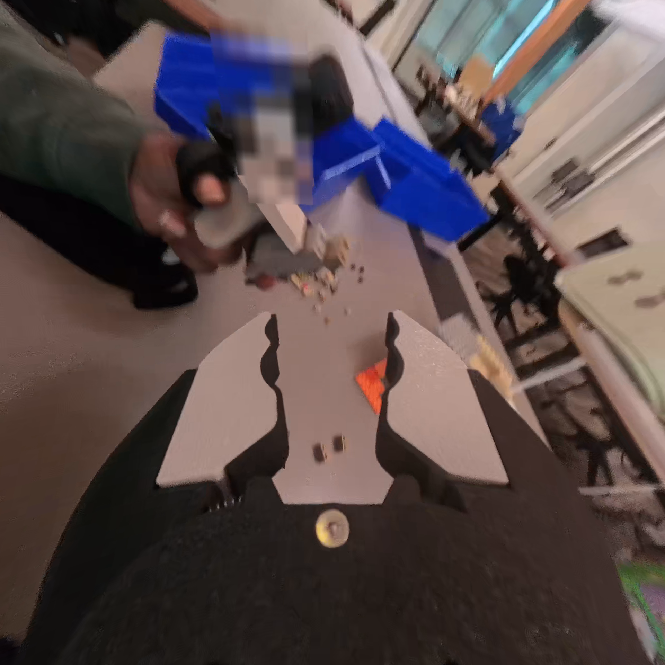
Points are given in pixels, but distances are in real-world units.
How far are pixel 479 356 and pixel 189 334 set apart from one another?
31.4cm

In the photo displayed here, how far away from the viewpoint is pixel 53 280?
21.3cm

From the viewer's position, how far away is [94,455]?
0.583 ft

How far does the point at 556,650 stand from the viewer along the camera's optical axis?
0.038 meters

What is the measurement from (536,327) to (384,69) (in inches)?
66.40

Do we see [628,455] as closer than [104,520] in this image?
No

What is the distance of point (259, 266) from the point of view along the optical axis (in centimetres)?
15.3

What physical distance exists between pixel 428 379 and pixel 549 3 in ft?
26.498

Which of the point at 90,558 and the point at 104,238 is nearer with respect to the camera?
the point at 90,558

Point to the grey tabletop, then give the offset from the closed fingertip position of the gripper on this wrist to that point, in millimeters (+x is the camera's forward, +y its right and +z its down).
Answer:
[90,360], offset (57, -175, 28)

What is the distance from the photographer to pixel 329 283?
38.8 centimetres

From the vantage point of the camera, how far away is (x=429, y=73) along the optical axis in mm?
2888

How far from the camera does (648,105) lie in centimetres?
358.9

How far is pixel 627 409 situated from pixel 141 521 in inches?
16.52

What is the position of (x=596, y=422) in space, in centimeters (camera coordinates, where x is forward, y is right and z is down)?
(253.9, 240.3, 81.5)

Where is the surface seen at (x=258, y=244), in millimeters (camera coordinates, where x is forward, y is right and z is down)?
(154, -41, -49)

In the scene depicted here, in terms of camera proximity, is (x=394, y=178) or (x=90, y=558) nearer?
(x=90, y=558)

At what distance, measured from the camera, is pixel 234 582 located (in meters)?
0.043
